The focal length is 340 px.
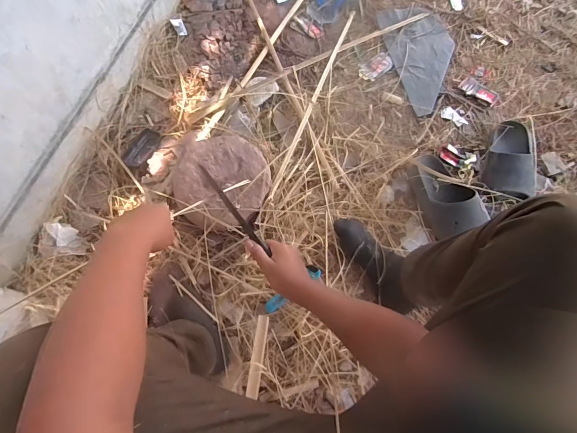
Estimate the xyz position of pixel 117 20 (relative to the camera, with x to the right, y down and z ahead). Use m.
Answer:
(-0.393, -0.456, 0.797)

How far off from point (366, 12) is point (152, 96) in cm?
69.0

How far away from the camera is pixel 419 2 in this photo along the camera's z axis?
3.338ft

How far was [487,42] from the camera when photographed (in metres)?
0.965

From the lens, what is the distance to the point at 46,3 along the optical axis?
0.622 meters

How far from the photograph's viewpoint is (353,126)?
0.914 m

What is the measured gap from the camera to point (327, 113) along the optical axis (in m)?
0.922

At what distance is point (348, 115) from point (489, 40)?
0.504m

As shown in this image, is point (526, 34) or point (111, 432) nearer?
point (111, 432)

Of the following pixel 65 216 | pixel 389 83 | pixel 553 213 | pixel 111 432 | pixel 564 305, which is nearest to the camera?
pixel 111 432

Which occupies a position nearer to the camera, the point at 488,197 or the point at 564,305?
the point at 564,305

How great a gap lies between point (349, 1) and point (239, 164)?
2.242 ft

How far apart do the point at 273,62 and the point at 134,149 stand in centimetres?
44.6

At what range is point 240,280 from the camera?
78.5 centimetres

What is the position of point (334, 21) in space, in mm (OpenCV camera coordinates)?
(144, -601, 1014)

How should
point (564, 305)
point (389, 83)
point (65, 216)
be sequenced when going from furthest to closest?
point (389, 83), point (65, 216), point (564, 305)

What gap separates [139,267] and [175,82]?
2.223 feet

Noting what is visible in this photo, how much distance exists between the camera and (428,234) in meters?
0.809

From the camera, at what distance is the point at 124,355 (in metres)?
0.319

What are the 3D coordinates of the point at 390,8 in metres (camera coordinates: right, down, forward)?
(0.322, -0.655, 1.019)

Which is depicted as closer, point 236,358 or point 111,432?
point 111,432

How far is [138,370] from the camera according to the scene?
33.0cm

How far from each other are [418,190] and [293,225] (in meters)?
0.311
